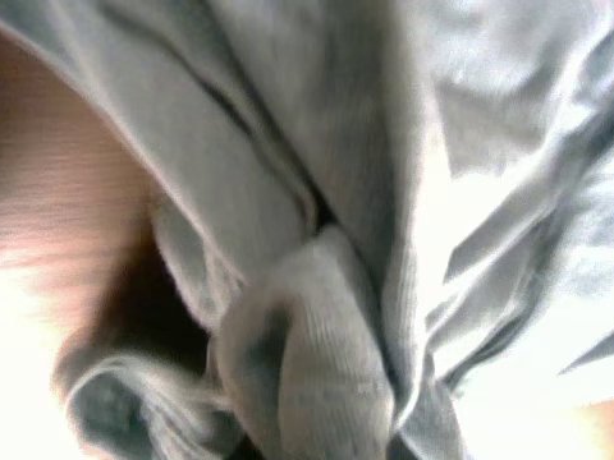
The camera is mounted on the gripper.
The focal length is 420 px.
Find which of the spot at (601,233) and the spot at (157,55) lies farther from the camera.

spot at (601,233)

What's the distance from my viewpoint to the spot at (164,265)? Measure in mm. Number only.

153

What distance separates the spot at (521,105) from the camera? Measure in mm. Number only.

139

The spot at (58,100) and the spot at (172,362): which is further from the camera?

spot at (172,362)

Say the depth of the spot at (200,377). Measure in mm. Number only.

169

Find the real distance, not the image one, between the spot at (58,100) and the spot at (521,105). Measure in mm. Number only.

145

